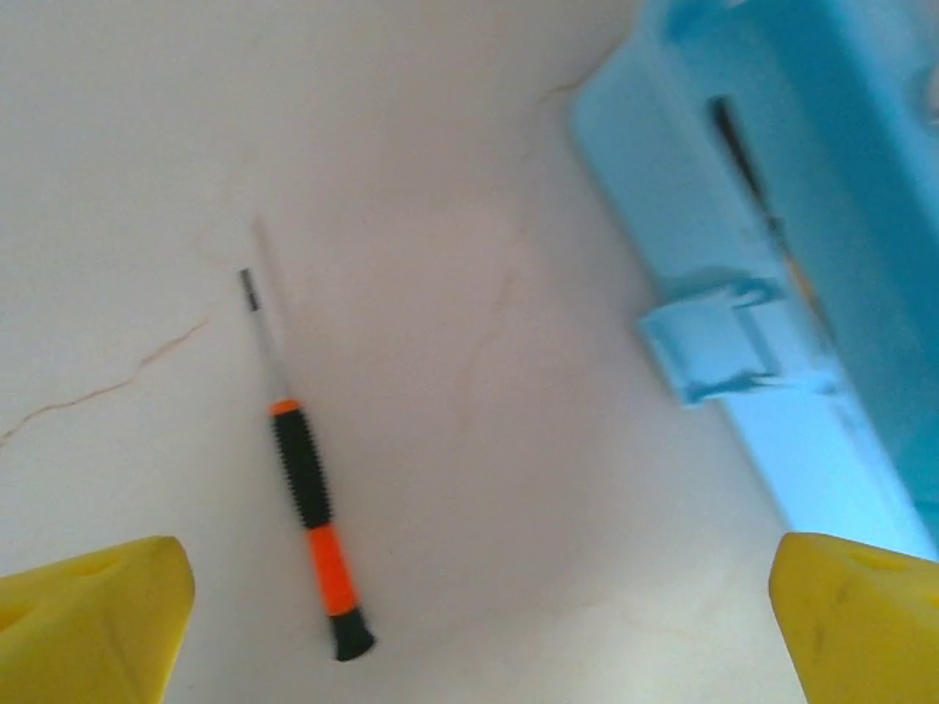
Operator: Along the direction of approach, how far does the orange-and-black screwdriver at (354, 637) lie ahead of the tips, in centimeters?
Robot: 7.2cm
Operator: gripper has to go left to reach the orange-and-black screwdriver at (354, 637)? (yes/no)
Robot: Yes
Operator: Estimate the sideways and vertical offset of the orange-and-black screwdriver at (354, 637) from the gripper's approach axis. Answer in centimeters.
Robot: Left 4.4cm, down 11.0cm
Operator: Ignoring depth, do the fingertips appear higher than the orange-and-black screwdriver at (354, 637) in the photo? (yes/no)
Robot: Yes
